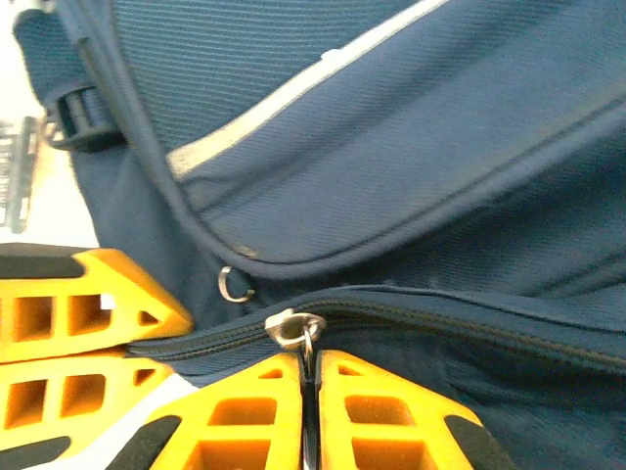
Tell me the distance between the camera and the metal zipper slider at pixel (x=291, y=328). Report lengths in centimeters. A rough figure will do.
Approximately 9cm
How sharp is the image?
Somewhat soft and grainy.
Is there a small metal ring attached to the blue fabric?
Yes, there is.
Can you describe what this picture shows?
Yellow gripper fingers hold the pull of a zipper on a dark blue fabric item that looks like a bag, with a second yellow gripper at the left.
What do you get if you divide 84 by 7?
Dividing 84 by 7 gives 12.
